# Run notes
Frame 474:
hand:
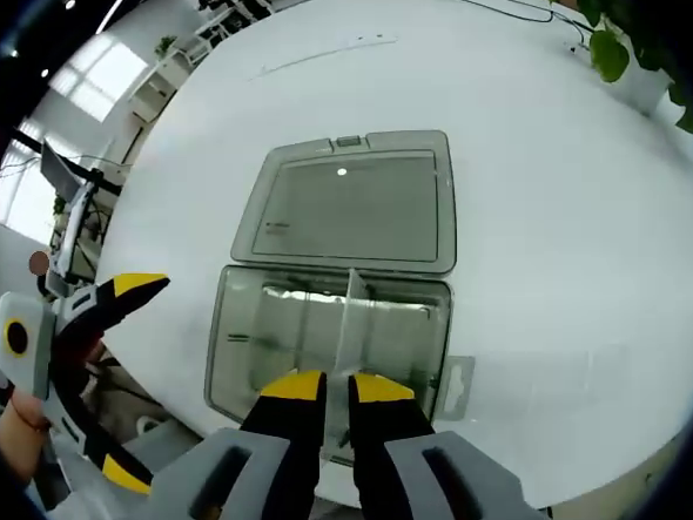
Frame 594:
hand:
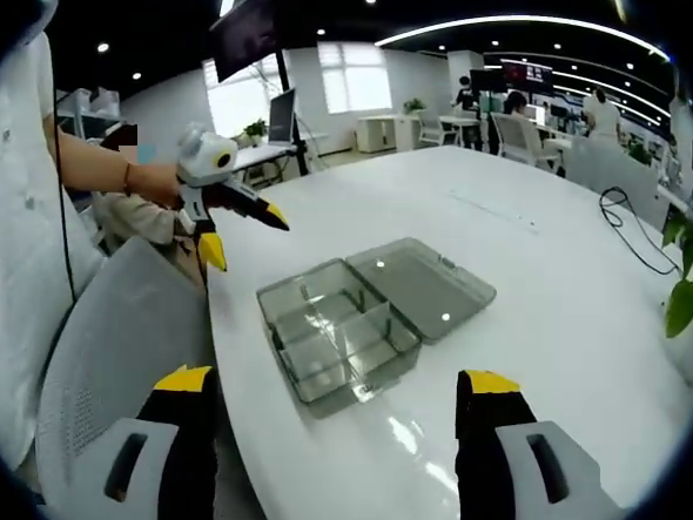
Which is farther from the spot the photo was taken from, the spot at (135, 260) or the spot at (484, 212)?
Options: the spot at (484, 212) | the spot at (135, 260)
the spot at (484, 212)

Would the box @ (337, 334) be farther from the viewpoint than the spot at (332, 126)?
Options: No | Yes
No

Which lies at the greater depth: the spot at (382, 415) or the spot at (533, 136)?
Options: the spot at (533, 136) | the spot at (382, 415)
the spot at (533, 136)

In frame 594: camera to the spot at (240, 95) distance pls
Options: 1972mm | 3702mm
3702mm

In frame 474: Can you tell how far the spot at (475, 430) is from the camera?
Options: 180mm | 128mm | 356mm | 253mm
128mm

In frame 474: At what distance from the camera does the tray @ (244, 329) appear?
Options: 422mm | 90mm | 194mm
194mm

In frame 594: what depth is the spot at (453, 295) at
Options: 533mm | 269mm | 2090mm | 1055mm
269mm

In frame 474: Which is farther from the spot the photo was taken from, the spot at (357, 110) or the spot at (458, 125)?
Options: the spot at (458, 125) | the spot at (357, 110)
the spot at (357, 110)

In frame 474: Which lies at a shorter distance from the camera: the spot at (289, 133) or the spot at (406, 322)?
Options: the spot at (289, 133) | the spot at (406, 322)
the spot at (406, 322)

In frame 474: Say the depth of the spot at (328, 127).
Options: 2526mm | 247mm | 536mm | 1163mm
247mm

